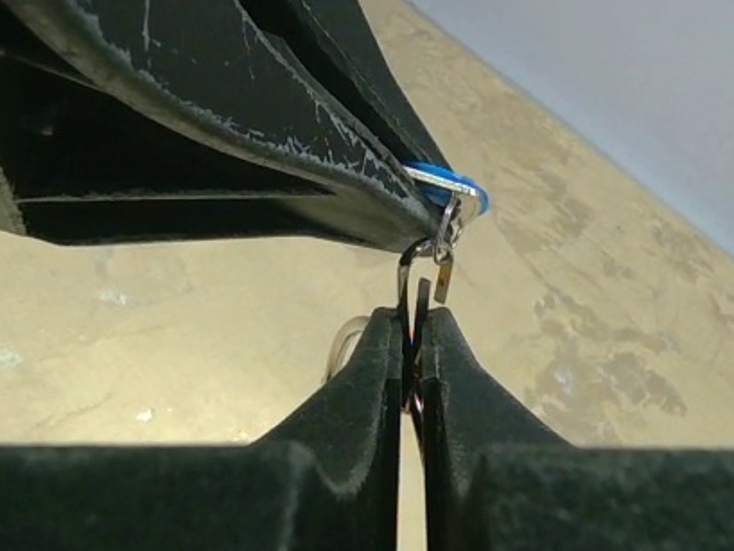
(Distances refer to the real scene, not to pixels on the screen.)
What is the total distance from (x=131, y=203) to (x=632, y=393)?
0.426m

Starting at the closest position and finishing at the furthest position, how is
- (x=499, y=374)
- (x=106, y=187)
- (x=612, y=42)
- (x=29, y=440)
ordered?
1. (x=106, y=187)
2. (x=29, y=440)
3. (x=499, y=374)
4. (x=612, y=42)

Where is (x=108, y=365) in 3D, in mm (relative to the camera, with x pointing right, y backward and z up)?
(-148, -418, -51)

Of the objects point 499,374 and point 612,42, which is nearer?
point 499,374

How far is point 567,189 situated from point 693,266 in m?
0.126

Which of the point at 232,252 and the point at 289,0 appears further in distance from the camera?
the point at 232,252

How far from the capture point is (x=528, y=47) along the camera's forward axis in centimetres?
72.5

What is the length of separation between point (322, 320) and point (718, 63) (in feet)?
1.351

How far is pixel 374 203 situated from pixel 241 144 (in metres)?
0.038

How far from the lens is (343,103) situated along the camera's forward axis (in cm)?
11.2

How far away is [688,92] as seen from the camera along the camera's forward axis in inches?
24.09

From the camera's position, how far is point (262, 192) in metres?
0.119

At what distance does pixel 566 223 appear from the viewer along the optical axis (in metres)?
0.586

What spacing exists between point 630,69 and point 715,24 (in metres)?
0.089

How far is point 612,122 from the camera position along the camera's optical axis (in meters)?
0.680

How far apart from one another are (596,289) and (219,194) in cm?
47.0

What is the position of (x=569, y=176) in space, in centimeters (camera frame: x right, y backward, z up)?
(18.6, -63.2, 9.1)

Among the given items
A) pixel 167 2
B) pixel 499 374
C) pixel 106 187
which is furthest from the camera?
pixel 499 374

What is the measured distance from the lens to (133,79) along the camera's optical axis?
65 millimetres

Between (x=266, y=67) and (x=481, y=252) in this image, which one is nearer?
(x=266, y=67)

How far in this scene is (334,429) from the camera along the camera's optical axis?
0.085 m

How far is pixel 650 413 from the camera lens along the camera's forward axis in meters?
0.469

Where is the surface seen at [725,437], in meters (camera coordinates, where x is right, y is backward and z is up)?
(0.246, -0.468, -0.111)
